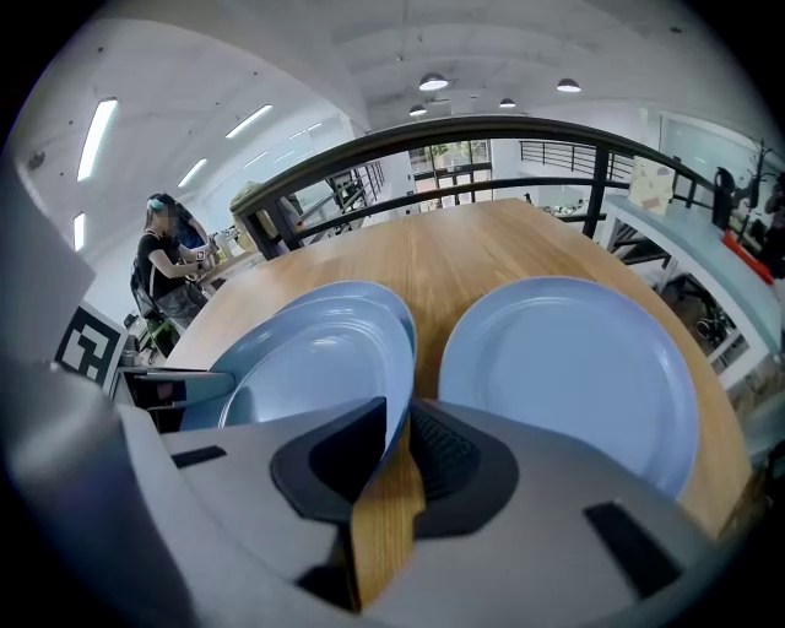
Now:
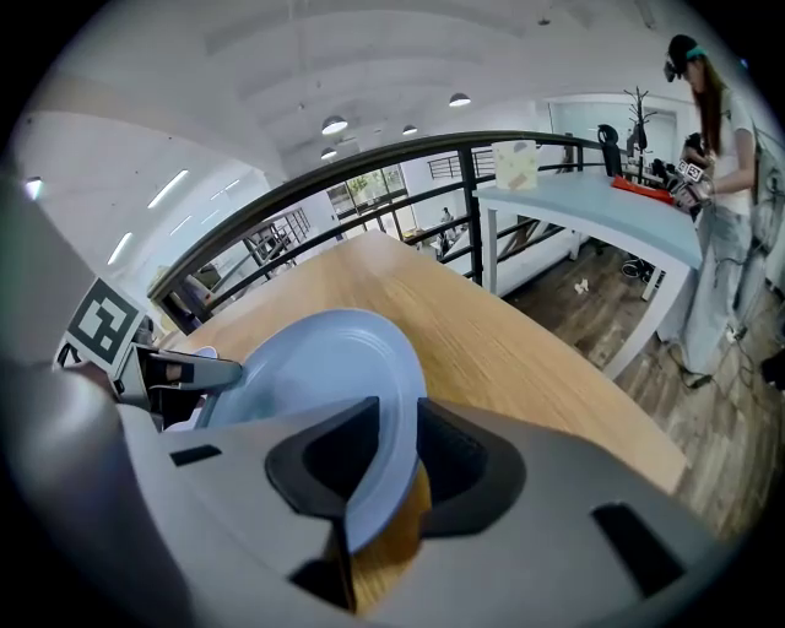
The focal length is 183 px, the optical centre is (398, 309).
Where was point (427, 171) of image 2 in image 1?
[517, 150]
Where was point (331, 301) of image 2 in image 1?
[525, 262]
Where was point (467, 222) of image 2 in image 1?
[583, 222]
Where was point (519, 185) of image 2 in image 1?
[651, 207]
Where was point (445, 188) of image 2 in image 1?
[578, 180]
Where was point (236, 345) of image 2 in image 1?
[378, 279]
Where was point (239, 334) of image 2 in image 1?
[378, 267]
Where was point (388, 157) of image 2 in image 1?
[539, 130]
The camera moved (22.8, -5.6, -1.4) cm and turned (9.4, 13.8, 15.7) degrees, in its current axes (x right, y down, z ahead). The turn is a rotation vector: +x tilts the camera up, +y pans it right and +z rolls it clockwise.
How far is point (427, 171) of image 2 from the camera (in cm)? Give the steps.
Match in image 1: (517, 150)
Lens distortion: too large to triangulate
Depth by eye ≈ 582.3 cm
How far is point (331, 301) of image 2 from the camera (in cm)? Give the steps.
Match in image 1: (525, 262)
Lens distortion: too large to triangulate
Depth by eye ≈ 31.2 cm
